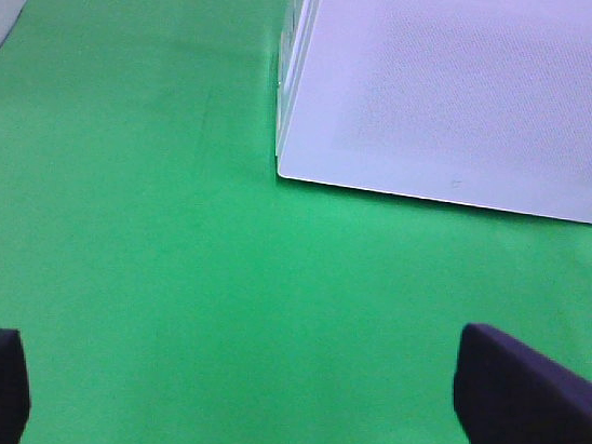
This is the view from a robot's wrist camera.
- Depth reading at the green cloth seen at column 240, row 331, in centimeters? Leave out the unit.
= 41.9
